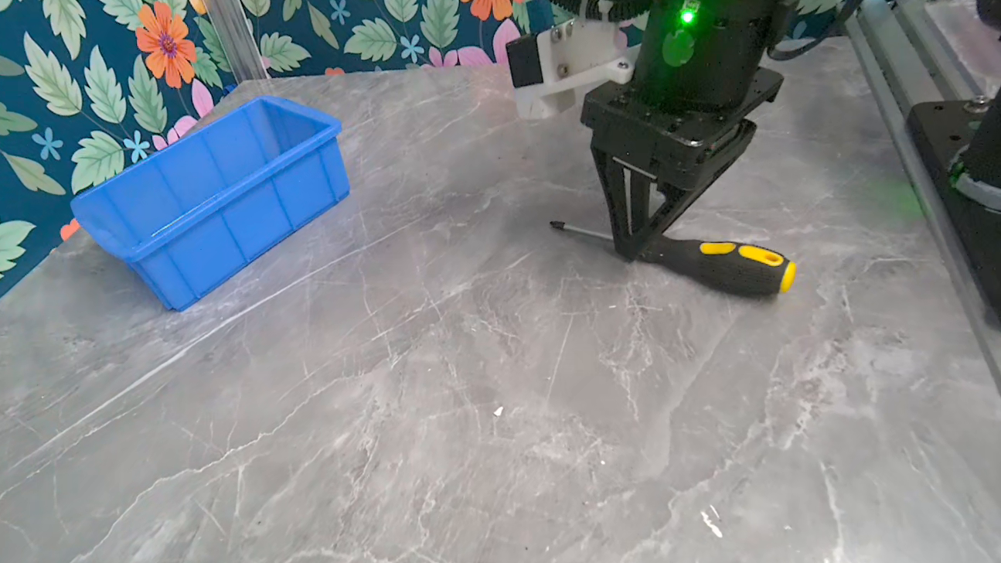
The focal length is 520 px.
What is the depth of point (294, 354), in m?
0.36
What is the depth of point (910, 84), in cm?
42.1
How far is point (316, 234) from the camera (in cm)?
45.3
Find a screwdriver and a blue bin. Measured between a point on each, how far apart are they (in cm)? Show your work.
Screwdriver: at (740, 269), depth ≈ 30.5 cm
Blue bin: at (199, 223), depth ≈ 38.6 cm
Difference across the image ≈ 36.1 cm
Depth difference = 38.6 − 30.5 = 8.1 cm
Straight-line distance = √(difference across the image² + depth difference²) = √(36.1² + 8.1²) = 37.0 cm
